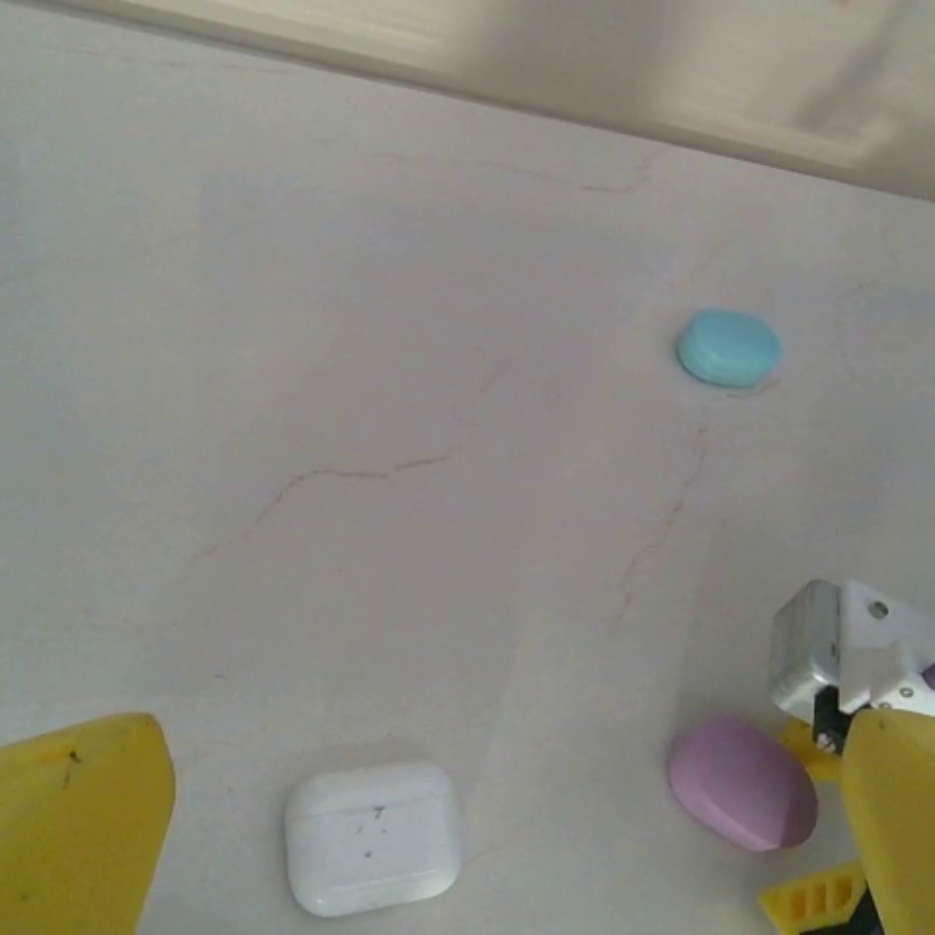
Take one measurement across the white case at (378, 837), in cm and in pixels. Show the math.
Actual span ≈ 5.8 cm
Endpoints: (287, 850), (459, 827)
Span in pixels = √((459 − 287)² + (850 − 827)²) = 174 px
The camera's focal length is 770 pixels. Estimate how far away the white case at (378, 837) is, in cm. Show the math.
Distance from the camera = focal length × actual span / span in pixels = 770 × 5.8 / 174 = 25.7 cm
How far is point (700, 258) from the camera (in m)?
0.51
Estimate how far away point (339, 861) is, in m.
0.25
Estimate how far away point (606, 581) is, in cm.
35.6
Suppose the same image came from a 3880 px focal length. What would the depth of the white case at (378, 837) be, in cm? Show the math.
Distance from the camera = focal length × actual span / span in pixels = 3880 × 5.8 / 174 = 129.3 cm
